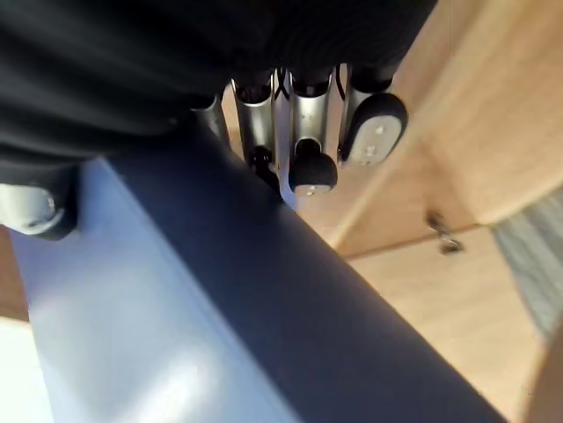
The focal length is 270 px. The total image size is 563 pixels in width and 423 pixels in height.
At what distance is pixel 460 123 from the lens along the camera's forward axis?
0.574 metres

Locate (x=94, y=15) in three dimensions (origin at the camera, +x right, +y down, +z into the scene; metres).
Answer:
(-0.025, -0.029, 0.036)

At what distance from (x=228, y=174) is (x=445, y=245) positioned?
2.008 feet

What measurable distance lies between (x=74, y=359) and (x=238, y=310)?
0.090 metres

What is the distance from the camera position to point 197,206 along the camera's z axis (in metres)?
0.061

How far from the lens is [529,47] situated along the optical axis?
42.0cm

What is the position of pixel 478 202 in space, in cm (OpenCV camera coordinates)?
(44.0, -4.4, 57.4)

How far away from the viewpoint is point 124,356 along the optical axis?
2.83 inches

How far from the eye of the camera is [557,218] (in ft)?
1.511

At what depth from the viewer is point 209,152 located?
74 millimetres

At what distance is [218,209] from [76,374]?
3.55 inches

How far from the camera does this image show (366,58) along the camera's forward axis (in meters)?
0.061

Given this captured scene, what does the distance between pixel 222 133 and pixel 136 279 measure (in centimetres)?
6.4

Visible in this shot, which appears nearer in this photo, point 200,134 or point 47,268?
point 200,134

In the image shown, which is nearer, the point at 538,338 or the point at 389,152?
the point at 389,152

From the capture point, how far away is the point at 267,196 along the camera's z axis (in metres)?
0.072

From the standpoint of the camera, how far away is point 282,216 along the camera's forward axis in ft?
0.223

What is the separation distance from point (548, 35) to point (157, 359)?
64.1 cm

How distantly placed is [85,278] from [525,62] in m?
0.656

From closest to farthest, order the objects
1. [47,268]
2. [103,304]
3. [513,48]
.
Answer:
[103,304] → [47,268] → [513,48]

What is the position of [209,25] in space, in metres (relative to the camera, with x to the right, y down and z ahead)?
(-0.011, -0.033, 0.045)

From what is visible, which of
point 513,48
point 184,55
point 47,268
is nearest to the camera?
point 184,55
